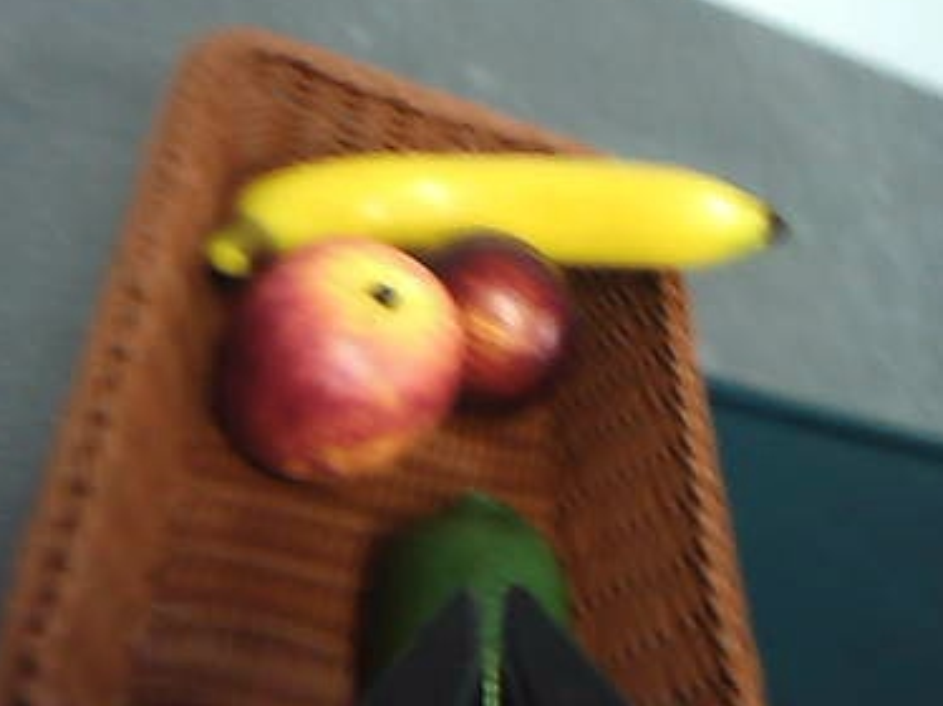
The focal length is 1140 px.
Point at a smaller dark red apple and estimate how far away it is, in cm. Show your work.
Location: (510, 293)
Opposite edges: (489, 234), (529, 396)
Apparent size = √((529 - 489)² + (396 - 234)²) = 167 px
Actual size ≈ 5.6 cm
Depth = focal length · actual size / apparent size = 1140 · 5.6 / 167 = 38.2 cm
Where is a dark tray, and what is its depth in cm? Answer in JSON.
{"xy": [941, 616], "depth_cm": 46.9}
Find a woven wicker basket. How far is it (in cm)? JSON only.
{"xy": [175, 654], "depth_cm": 31.0}
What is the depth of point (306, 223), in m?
0.378
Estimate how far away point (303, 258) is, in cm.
33.4
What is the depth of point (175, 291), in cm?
33.4
